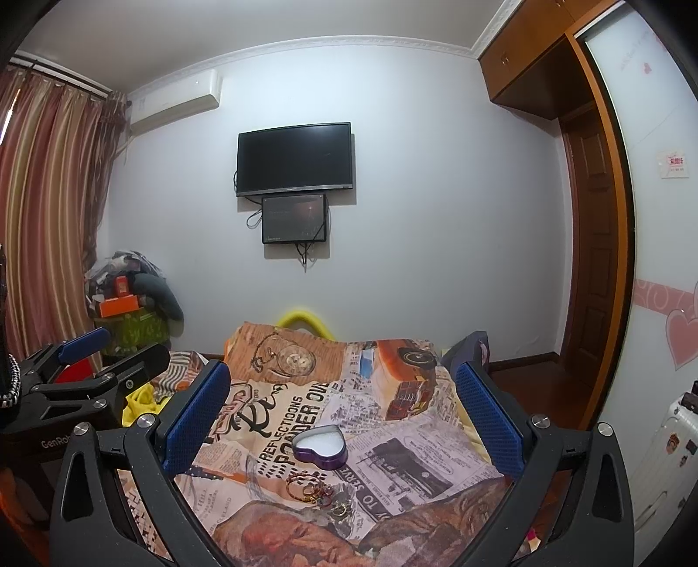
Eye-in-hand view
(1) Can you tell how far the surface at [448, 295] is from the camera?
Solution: It's roughly 1.685 m from the lens.
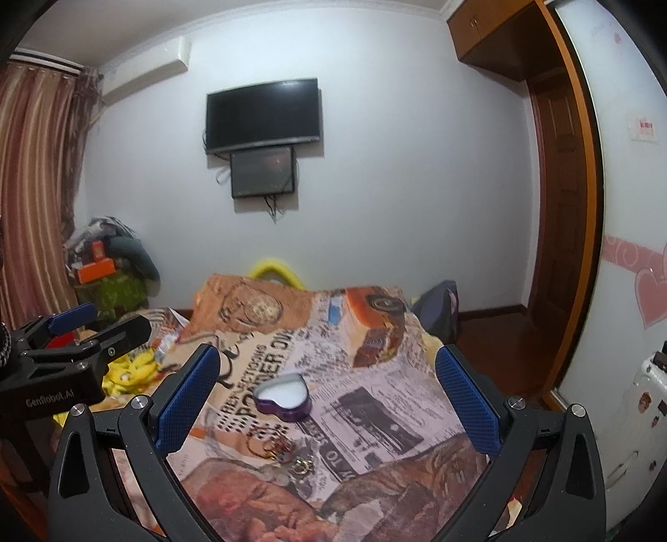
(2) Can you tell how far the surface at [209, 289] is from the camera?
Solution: It's roughly 0.875 m from the lens.
